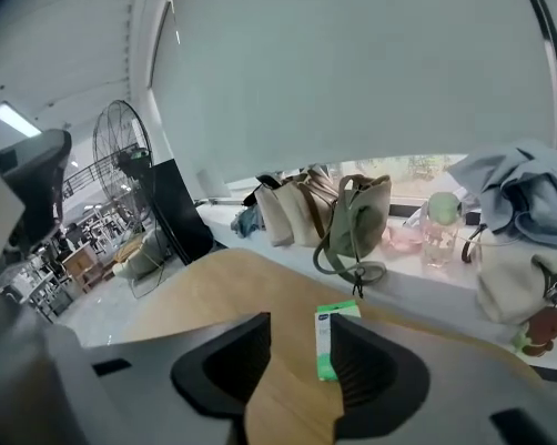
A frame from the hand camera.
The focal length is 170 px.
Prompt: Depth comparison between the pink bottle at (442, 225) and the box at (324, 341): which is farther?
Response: the pink bottle

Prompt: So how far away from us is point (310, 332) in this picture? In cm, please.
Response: approx. 24.8 centimeters

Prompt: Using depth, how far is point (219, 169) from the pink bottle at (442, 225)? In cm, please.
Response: approx. 146.4 centimeters

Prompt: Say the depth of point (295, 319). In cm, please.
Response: approx. 28.2 centimeters

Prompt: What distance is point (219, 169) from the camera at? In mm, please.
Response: approx. 1360 millimeters

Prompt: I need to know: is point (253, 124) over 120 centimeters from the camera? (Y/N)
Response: N

